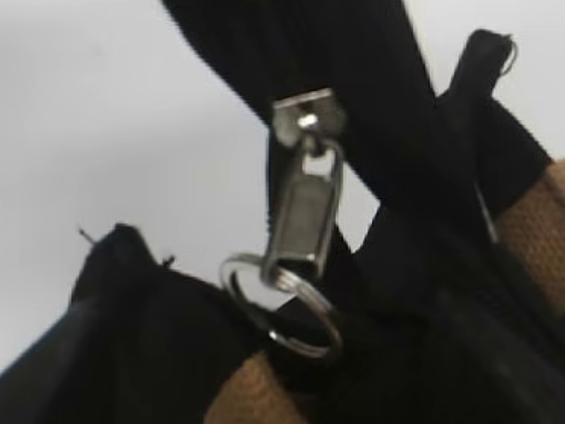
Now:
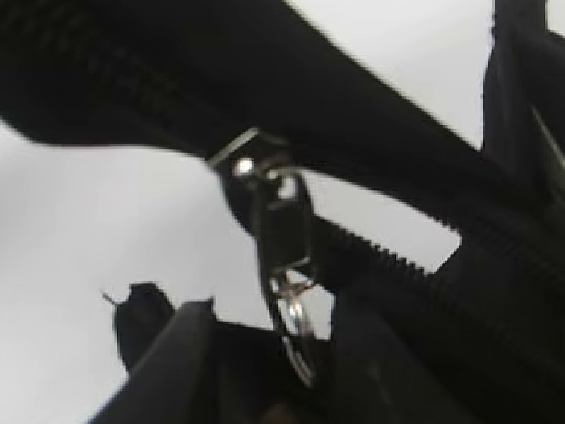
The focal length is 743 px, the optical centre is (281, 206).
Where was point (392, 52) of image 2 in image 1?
hidden
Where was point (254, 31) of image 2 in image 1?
[359, 0]
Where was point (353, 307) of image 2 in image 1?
on the gripper
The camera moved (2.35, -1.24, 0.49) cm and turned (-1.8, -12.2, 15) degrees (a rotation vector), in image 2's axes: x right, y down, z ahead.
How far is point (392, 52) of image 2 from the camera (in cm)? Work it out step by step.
Same point in image 1: hidden, so can't triangulate
Estimated depth ≈ 34.9 cm
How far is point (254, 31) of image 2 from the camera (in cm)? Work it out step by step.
Same point in image 1: (359, 0)
Lens distortion: small
Without the rotation = (359, 0) rotated by (1.8, 12.2, -15) degrees = (462, -69)
Parallax in x = 462 − 254 = 208 px
Pixels from centre = 462 − 281 = 181 px
Depth = (focal length × move right − pixels from centre × move ahead) ÷ parallax = (743 × 2.35 − 181 × 0.49) ÷ 208 = (1746.05 − 88.69) ÷ 208 = 1657.36 ÷ 208 = 8.0 cm
